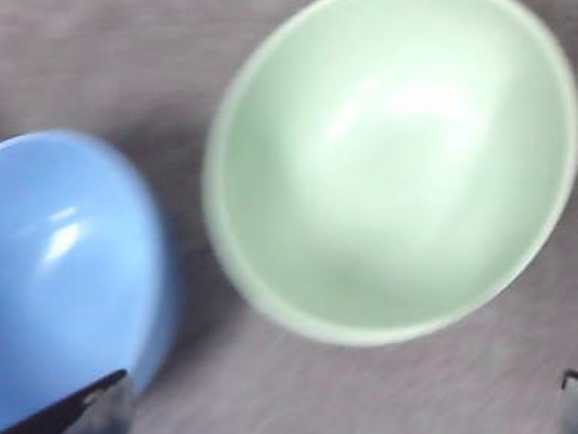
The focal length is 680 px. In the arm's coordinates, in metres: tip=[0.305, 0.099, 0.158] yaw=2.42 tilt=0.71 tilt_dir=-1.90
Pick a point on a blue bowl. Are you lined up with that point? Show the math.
Blue bowl: pixel (23, 282)
Where the gripper would land, going straight down: (461, 421)
Offset right in the picture ≈ -0.212 m
Offset up in the picture ≈ 0.067 m
Picture right, in the arm's axes = (cos(yaw), sin(yaw)) = (cos(2.42), sin(2.42)) = (-0.751, 0.661)
Picture up, in the arm's axes = (-sin(yaw), cos(yaw)) = (-0.661, -0.751)
Move = offset right × picture right + offset up × picture up = -0.212 × (-0.751, 0.661) + 0.067 × (-0.661, -0.751) = (0.115, -0.190) m
Target = tip + move = (0.305, 0.099) + (0.115, -0.190) = (0.420, -0.091) m
Distance to move = √(0.115² + (-0.190)²) = 0.222 m
Lined up (within 0.02 m)? 0.222 ≥ 0.02, so no
